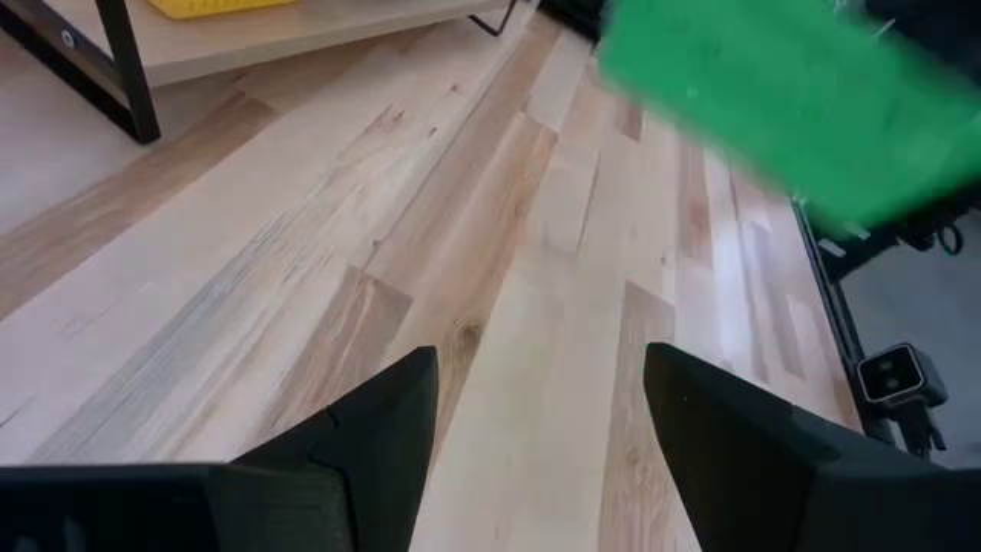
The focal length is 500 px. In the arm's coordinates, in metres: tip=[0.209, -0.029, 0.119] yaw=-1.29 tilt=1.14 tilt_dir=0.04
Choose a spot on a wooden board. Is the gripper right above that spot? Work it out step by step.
Wooden board: pixel (192, 48)
Where the gripper would land: (370, 526)
Offset right in the image ≈ -0.142 m
Offset up in the image ≈ 0.197 m
Image right, in the arm's axes = (cos(yaw), sin(yaw)) = (cos(-1.29), sin(-1.29)) = (0.277, -0.961)
Image up, in the arm's axes = (-sin(yaw), cos(yaw)) = (0.961, 0.277)
Move = offset right × image right + offset up × image up = -0.142 × (0.277, -0.961) + 0.197 × (0.961, 0.277) = (0.150, 0.191) m
New position = tip + move = (0.209, -0.029) + (0.150, 0.191) = (0.359, 0.162) m
Length of the move = √(0.150² + 0.191²) = 0.243 m
Lined up (within 0.02 m)? 0.243 ≥ 0.02, so no
